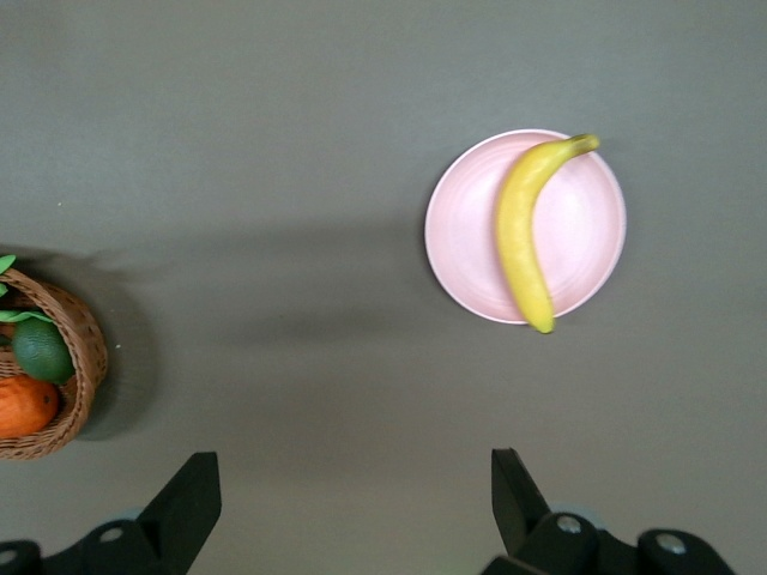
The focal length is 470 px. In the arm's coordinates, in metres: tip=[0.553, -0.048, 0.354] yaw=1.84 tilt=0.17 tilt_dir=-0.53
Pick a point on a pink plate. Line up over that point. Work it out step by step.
Pink plate: pixel (579, 221)
Spot straight below the gripper: (413, 267)
Offset right in the image ≈ 0.172 m
Offset up in the image ≈ 0.050 m
Image right, in the arm's axes = (cos(yaw), sin(yaw)) = (cos(1.84), sin(1.84)) = (-0.266, 0.964)
Image up, in the arm's axes = (-sin(yaw), cos(yaw)) = (-0.964, -0.266)
Move = offset right · image right + offset up · image up = 0.172 · (-0.266, 0.964) + 0.050 · (-0.964, -0.266) = (-0.094, 0.153) m
Goal = tip + move = (0.553, -0.048) + (-0.094, 0.153) = (0.459, 0.105) m
Length of the move = √((-0.094)² + 0.153²) = 0.180 m
Lined up before moving (within 0.02 m)? 0.180 ≥ 0.02, so no
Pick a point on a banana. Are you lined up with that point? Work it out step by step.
Banana: pixel (544, 158)
Spot straight below the gripper: (413, 267)
Offset right in the image ≈ 0.126 m
Offset up in the image ≈ 0.112 m
Image right, in the arm's axes = (cos(yaw), sin(yaw)) = (cos(1.84), sin(1.84)) = (-0.266, 0.964)
Image up, in the arm's axes = (-sin(yaw), cos(yaw)) = (-0.964, -0.266)
Move = offset right · image right + offset up · image up = 0.126 · (-0.266, 0.964) + 0.112 · (-0.964, -0.266) = (-0.141, 0.092) m
Goal = tip + move = (0.553, -0.048) + (-0.141, 0.092) = (0.412, 0.044) m
Length of the move = √((-0.141)² + 0.092²) = 0.168 m
Lined up (within 0.02 m)? 0.168 ≥ 0.02, so no
